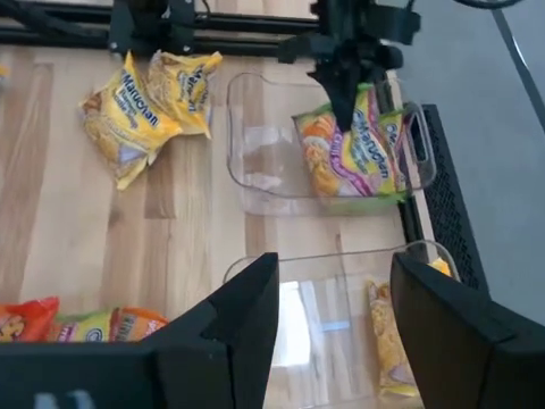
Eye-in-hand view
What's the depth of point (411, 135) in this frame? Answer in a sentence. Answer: It's about 50.7cm away.
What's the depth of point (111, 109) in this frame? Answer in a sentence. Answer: It's about 49.1cm away.
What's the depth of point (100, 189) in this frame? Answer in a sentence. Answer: It's about 50.6cm away.
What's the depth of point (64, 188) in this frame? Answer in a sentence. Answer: It's about 50.2cm away.
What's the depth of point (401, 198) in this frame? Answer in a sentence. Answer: It's about 50.9cm away.
